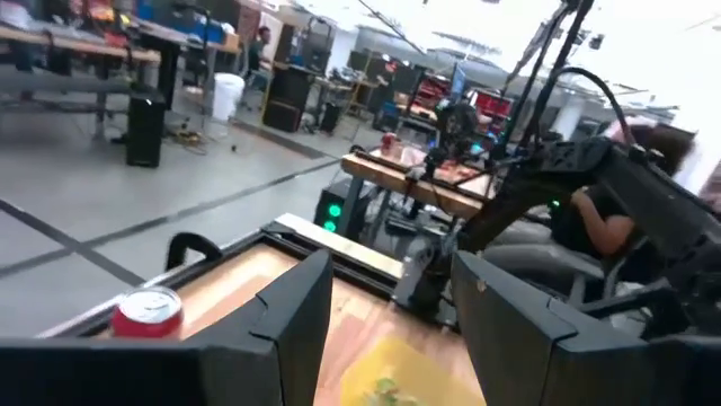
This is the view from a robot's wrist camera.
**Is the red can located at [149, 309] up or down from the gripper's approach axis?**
Down

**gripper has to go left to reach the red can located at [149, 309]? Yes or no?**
Yes

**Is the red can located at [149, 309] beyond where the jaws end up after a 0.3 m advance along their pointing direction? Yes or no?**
No

